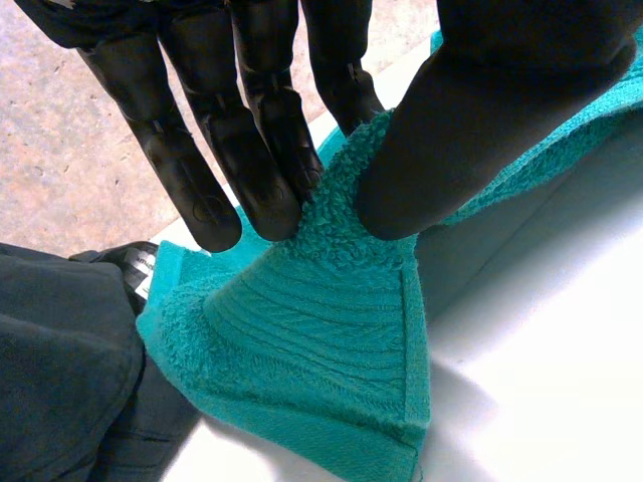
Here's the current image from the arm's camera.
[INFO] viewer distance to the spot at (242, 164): 0.117 m
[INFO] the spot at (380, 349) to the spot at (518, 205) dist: 0.132 m
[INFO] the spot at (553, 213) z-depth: 0.198 m
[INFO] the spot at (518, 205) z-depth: 0.211 m
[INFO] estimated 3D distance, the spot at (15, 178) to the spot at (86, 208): 0.091 m
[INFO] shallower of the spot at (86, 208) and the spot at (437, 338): The spot at (437, 338)
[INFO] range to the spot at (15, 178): 0.526 m
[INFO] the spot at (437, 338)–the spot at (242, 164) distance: 0.115 m
